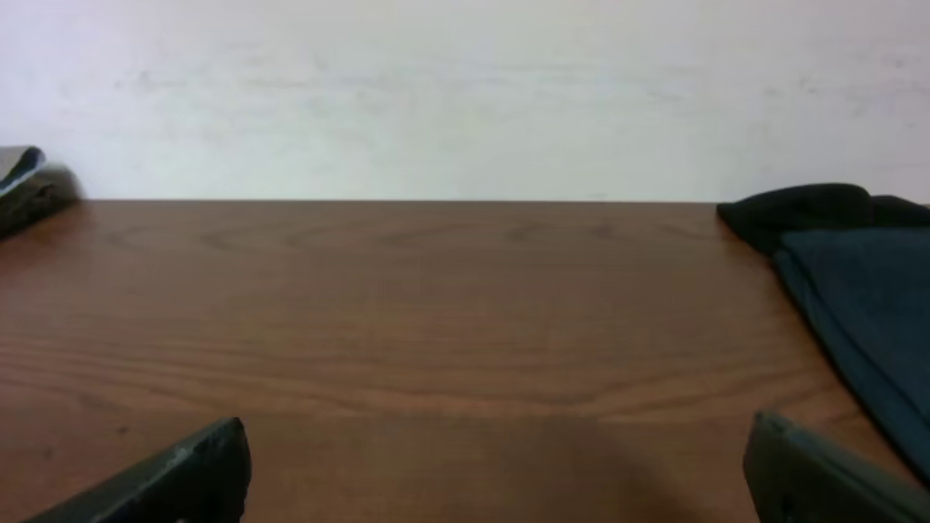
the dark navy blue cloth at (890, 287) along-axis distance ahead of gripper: 0.270 m
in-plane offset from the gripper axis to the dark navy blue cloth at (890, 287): right: 0.299 m; down: 0.097 m
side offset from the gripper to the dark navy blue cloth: right: 0.299 m
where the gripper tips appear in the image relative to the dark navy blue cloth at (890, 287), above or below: below
